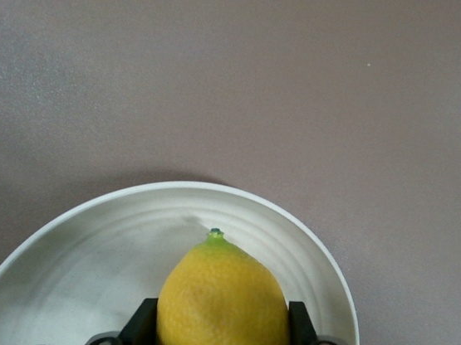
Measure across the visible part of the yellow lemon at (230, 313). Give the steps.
Real span ≈ 5.8 cm
Edges: (157, 313), (287, 313)
Span in the image = 287 - 157 = 130 px
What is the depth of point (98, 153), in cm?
16.6
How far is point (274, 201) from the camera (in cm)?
19.2
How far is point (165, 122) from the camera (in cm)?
17.3
